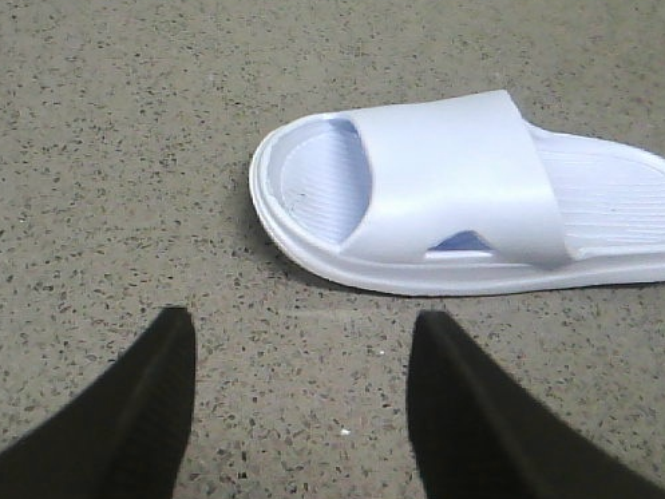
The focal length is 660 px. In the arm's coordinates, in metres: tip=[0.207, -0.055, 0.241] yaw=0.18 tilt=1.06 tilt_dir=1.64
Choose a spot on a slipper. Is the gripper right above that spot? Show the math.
Slipper: pixel (443, 197)
Going straight down, the gripper lands: below the image
Error right in the image: about 0.079 m
Error up in the image: about 0.117 m
Image right, in the arm's axes = (cos(yaw), sin(yaw)) = (cos(0.18), sin(0.18)) = (0.984, 0.179)
Image up, in the arm's axes = (-sin(yaw), cos(yaw)) = (-0.179, 0.984)
Move = error right * image right + error up * image up = 0.079 * (0.984, 0.179) + 0.117 * (-0.179, 0.984) = (0.057, 0.129) m
New position = tip + move = (0.207, -0.055) + (0.057, 0.129) = (0.264, 0.074) m
Distance to move = sqrt(0.057^2 + 0.129^2) = 0.141 m
Lined up (within 0.02 m)? 0.141 >= 0.02, so no
